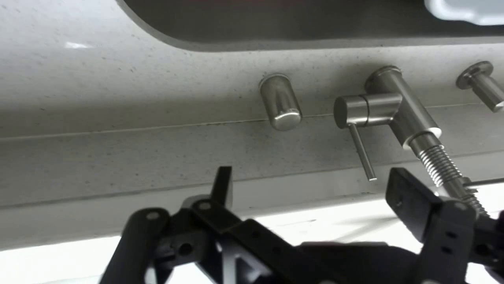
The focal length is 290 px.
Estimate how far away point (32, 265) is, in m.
0.332
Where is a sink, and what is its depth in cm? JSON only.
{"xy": [244, 27], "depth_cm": 37.8}
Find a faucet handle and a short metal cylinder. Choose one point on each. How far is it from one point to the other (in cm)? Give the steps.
Faucet handle: at (362, 152), depth ~ 35.6 cm
Short metal cylinder: at (280, 103), depth ~ 36.3 cm
Offset in the image plane ~ 11.6 cm
Depth offset = 36.3 - 35.6 = 0.7 cm
Total distance = sqrt(offset in the image plane**2 + depth offset**2) = sqrt(11.6**2 + 0.7**2) = 11.6 cm
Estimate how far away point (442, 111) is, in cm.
49.8
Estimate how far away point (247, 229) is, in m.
0.093
